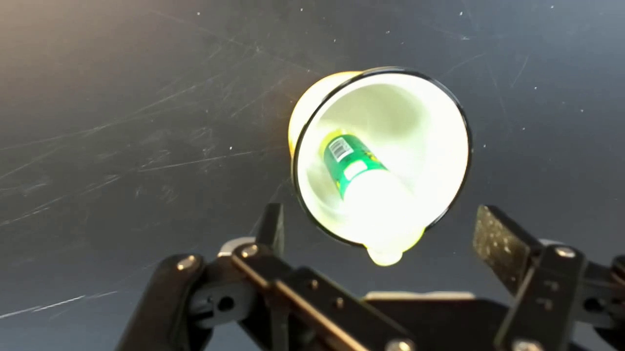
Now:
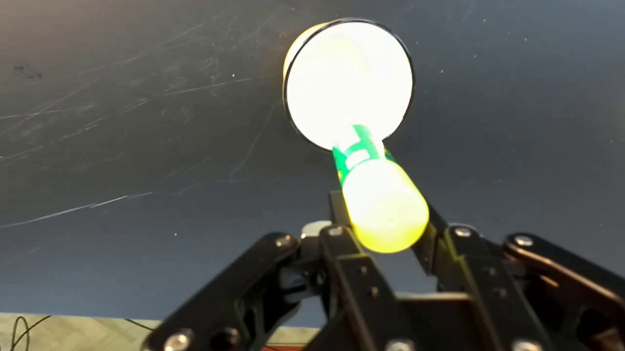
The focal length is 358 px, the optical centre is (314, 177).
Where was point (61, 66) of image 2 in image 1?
[6, 134]
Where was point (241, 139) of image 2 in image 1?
[237, 225]
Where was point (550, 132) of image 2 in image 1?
[609, 216]
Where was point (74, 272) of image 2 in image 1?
out of view
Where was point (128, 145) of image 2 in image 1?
[90, 233]
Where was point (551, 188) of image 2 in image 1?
hidden
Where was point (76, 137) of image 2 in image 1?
[20, 223]
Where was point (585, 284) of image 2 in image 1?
on the gripper
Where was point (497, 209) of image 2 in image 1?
hidden
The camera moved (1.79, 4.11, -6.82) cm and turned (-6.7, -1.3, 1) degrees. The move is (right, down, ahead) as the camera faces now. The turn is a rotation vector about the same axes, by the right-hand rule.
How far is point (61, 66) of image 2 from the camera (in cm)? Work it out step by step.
Match in image 1: (6, 134)
Lens distortion: small
Without the rotation = (6, 134) rotated by (6.7, 1.3, -1) degrees = (13, 97)
Parallax in x = 13 - 61 = -48 px
Pixels from centre = 13 - 314 = -301 px
Depth = (focal length * move right - pixels from centre * move ahead) / parallax = (358 * 1.79 - (-301) * (-6.82)) / (-48) = (640.82 - 2052.82) / (-48) = -1412 / (-48) = 29.4 cm
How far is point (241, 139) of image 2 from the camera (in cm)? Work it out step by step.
Match in image 1: (237, 225)
Lens distortion: small
Without the rotation = (237, 225) rotated by (6.7, 1.3, -1) degrees = (247, 184)
Parallax in y = 184 - 139 = 45 px
Pixels from centre = 184 - 177 = 7 px
Depth = (focal length * move down - pixels from centre * move ahead) / parallax = (358 * 4.11 - 7 * (-6.82)) / 45 = (1471.38 - (-47.74)) / 45 = 1519.12 / 45 = 33.8 cm
